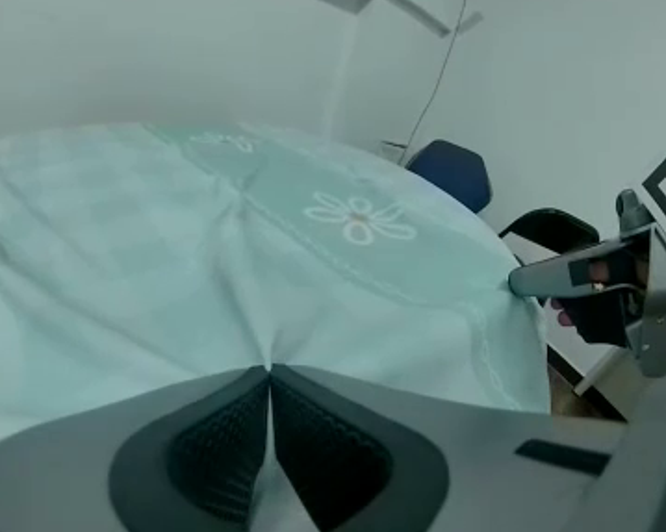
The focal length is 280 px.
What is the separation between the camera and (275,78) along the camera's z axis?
1071mm

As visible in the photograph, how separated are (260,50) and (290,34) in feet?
0.544

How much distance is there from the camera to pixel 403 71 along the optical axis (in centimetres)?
137.7

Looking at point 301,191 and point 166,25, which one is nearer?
point 301,191

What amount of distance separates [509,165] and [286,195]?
1564mm

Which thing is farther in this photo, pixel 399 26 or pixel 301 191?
pixel 399 26

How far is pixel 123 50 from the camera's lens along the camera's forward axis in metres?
0.619

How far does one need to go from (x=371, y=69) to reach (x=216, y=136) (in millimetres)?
1125

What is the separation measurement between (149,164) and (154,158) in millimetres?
29

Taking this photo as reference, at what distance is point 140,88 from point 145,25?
237mm

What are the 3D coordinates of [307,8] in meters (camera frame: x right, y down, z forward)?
(-0.045, -1.117, 0.939)

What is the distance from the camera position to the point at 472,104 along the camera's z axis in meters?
1.455

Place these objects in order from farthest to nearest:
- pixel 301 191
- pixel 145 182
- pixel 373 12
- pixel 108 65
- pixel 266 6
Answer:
pixel 373 12 > pixel 266 6 > pixel 108 65 > pixel 301 191 > pixel 145 182

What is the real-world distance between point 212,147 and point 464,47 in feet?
5.637

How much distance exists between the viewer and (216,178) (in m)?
0.361

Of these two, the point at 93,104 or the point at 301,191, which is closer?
the point at 301,191

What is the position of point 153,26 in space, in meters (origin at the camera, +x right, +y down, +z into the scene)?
(-0.581, -0.848, 0.633)

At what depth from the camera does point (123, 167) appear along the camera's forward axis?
0.995ft

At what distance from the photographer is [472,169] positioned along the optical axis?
1.328m

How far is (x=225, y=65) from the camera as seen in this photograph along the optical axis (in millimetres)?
898

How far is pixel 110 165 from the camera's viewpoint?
0.297 metres

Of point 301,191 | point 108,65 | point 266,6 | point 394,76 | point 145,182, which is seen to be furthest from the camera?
point 394,76

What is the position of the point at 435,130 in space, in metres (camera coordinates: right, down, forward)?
(0.644, -0.790, 1.597)
